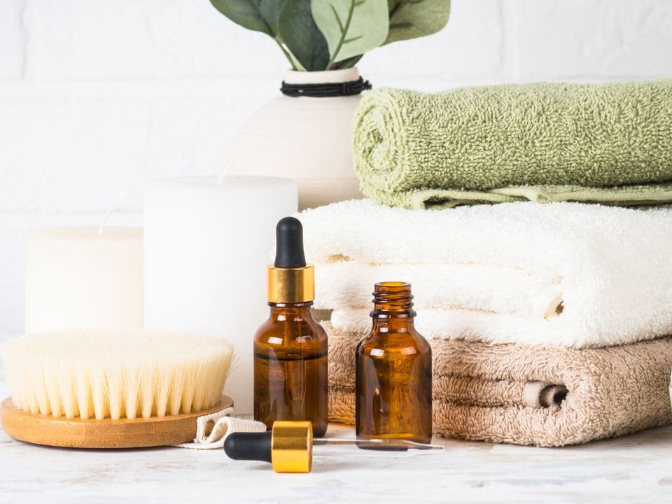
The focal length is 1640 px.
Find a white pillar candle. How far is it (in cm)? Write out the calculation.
Pixel: (213, 259)
Edge pixels: (211, 177), (236, 411)
Apparent span = sqrt((236 - 211)**2 + (411 - 177)**2) = 235 px
Actual span ~ 11.9 cm
Distance = focal length * actual span / apparent span = 1640 * 11.9 / 235 = 83.0 cm
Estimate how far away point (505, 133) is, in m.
0.81
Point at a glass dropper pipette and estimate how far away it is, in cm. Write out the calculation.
Pixel: (301, 444)
Edge pixels: (224, 446), (442, 447)
Apparent span = sqrt((442 - 224)**2 + (447 - 446)**2) = 218 px
Actual span ~ 9.5 cm
Distance = focal length * actual span / apparent span = 1640 * 9.5 / 218 = 71.5 cm
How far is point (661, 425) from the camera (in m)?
0.80
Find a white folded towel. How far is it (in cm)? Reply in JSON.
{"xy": [537, 268], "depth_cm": 74.5}
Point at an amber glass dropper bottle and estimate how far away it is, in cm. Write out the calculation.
Pixel: (291, 341)
Edge pixels: (288, 217), (293, 420)
Apparent span = sqrt((293 - 288)**2 + (420 - 217)**2) = 203 px
Actual span ~ 9.5 cm
Distance = focal length * actual span / apparent span = 1640 * 9.5 / 203 = 76.7 cm
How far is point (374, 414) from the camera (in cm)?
75.5
